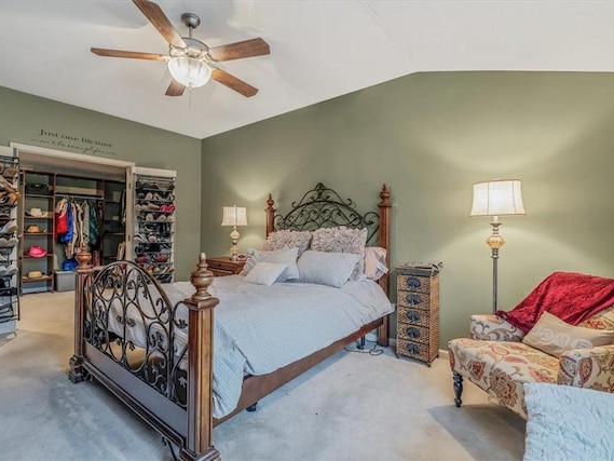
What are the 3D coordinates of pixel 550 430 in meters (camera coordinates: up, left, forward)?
(-0.67, -0.82, 1.08)

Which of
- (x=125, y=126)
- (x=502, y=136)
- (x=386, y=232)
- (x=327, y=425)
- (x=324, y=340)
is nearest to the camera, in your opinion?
(x=327, y=425)

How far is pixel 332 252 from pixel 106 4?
8.84ft

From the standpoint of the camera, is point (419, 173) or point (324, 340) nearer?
point (324, 340)

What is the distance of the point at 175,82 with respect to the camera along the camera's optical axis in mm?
2695

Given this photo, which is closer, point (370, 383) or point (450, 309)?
point (370, 383)

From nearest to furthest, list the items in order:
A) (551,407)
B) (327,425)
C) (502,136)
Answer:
(551,407) < (327,425) < (502,136)

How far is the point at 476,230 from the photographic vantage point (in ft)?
9.56

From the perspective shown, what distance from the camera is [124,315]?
2.00m

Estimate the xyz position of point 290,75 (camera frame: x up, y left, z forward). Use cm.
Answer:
(158, 17, 321)

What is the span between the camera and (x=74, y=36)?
260 cm

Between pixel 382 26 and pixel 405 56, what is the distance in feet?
1.86

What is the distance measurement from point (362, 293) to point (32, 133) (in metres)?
4.42

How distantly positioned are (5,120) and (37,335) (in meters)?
2.55

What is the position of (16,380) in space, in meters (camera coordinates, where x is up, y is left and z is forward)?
(-1.17, 2.27, 2.40)

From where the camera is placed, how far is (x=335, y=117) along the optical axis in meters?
3.79

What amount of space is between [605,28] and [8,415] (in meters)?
4.50

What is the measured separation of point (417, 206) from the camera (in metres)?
3.22

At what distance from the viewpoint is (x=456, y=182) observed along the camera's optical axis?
9.81 ft

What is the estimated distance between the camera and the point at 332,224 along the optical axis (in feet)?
12.5

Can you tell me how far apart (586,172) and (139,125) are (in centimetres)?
541

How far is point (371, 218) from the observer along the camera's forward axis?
11.6 ft

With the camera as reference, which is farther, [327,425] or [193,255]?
[193,255]
